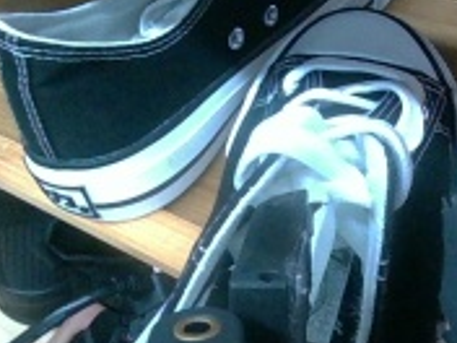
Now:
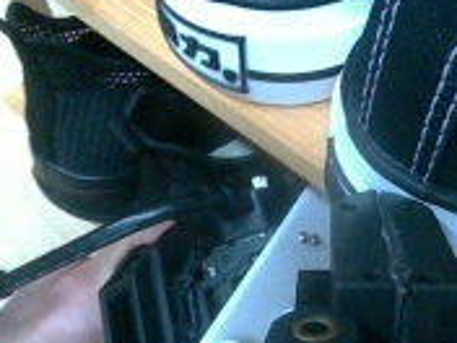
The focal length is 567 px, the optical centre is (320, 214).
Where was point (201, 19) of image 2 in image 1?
[55, 180]
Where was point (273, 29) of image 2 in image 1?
[100, 178]
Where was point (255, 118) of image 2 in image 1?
[111, 232]
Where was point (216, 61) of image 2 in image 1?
[73, 202]
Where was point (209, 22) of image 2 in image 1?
[60, 181]
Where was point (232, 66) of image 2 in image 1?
[83, 203]
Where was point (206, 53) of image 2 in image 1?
[65, 199]
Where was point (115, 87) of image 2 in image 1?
[42, 217]
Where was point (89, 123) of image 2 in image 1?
[27, 249]
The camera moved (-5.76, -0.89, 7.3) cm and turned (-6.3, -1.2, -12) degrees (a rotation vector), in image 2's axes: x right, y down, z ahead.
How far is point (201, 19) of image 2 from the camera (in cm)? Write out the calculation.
In image 1: (55, 180)
Lens distortion: small
Corrected for the turn = (55, 180) rotated by (6.3, 1.2, 12) degrees = (84, 64)
Parallax in x = 84 - 201 = -117 px
Pixels from centre = 84 - 320 = -236 px
Depth = (focal length · move right - pixels from centre · move ahead) / parallax = (567 · (-5.76) - (-236) · 7.3) / (-117) = (-3265.92 - (-1722.8)) / (-117) = -1543.12 / (-117) = 13.2 cm
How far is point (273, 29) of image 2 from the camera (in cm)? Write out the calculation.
In image 1: (100, 178)
Lens distortion: small
Corrected for the turn = (100, 178) rotated by (6.3, 1.2, 12) degrees = (129, 71)
Parallax in x = 129 - 273 = -144 px
Pixels from centre = 129 - 320 = -191 px
Depth = (focal length · move right - pixels from centre · move ahead) / parallax = (567 · (-5.76) - (-191) · 7.3) / (-144) = (-3265.92 - (-1394.3)) / (-144) = -1871.62 / (-144) = 13.0 cm
